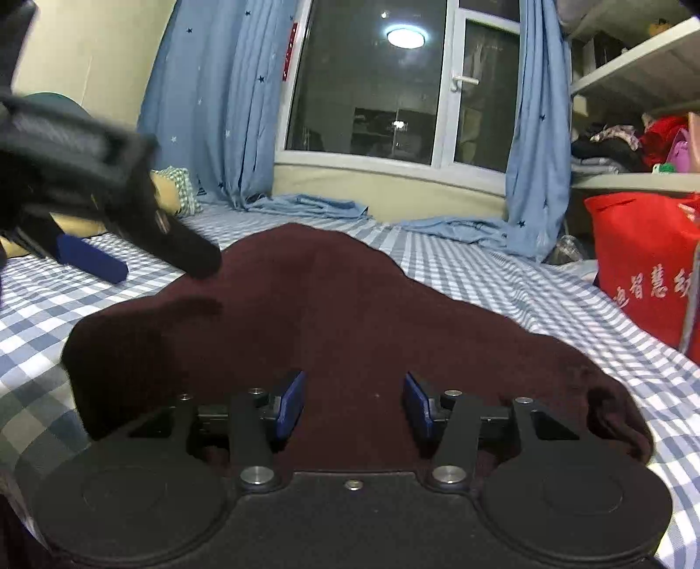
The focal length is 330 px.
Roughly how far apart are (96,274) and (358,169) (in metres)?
1.484

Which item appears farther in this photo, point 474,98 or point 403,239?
point 474,98

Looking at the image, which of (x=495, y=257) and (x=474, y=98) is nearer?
(x=495, y=257)

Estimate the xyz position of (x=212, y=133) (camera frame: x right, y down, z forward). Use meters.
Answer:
(-0.722, -0.854, 1.391)

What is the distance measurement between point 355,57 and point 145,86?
1278 millimetres

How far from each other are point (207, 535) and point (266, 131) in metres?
1.608

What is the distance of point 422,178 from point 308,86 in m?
0.833

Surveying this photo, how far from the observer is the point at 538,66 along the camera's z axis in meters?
0.993

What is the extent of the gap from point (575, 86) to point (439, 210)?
979 mm

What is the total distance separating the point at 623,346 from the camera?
1.197 feet

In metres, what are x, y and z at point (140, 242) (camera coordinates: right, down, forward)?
(-0.080, -0.022, 0.102)

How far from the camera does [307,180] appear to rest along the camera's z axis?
153.8cm

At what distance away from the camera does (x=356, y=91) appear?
1486 mm

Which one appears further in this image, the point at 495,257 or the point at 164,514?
the point at 495,257

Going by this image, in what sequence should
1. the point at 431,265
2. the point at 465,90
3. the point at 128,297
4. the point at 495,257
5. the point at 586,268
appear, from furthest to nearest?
the point at 465,90 → the point at 495,257 → the point at 586,268 → the point at 431,265 → the point at 128,297

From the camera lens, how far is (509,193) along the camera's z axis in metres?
1.242

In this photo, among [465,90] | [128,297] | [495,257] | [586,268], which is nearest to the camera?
[128,297]

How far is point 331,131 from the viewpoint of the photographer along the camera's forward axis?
1563 millimetres

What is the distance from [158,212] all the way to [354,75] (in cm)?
180.5

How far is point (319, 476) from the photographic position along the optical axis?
0.057m

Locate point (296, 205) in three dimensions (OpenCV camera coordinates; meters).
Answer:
(-0.267, -0.445, 1.448)

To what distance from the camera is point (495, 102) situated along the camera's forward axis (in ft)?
4.413

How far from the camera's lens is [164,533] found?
0.120ft
